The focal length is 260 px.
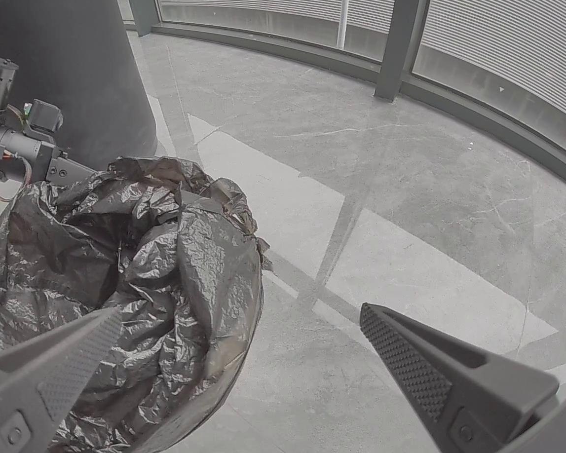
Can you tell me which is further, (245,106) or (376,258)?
(245,106)

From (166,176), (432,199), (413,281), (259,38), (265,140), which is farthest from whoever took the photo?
(259,38)

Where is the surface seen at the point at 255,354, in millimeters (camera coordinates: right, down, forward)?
(-34, 184, 353)

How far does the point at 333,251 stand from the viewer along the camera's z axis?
17.53 inches

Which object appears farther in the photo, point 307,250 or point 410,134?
point 410,134

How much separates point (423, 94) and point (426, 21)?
0.225m

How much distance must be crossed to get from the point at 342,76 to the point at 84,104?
806mm

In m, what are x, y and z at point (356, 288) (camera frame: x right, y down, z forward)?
(0.118, 0.101, 0.412)

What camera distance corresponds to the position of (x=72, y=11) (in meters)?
0.197

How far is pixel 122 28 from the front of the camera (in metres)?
0.317

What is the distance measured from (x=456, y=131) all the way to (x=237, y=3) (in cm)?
101.1

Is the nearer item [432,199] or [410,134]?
[432,199]

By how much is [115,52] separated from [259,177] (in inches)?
14.81

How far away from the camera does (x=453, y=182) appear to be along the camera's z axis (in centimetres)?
54.0

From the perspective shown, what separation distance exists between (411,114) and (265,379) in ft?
2.456

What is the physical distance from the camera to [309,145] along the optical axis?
1.934ft

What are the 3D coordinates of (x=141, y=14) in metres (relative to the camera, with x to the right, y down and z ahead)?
(-0.821, -1.276, 1.045)

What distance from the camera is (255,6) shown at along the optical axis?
815 mm

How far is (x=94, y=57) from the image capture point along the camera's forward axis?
0.274 metres

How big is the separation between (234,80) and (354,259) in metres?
0.707

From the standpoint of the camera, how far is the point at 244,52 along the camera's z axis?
3.022ft

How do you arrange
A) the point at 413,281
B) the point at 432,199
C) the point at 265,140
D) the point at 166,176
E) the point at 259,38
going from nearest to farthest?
the point at 166,176 → the point at 413,281 → the point at 432,199 → the point at 265,140 → the point at 259,38

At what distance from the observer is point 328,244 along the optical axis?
45.2 centimetres
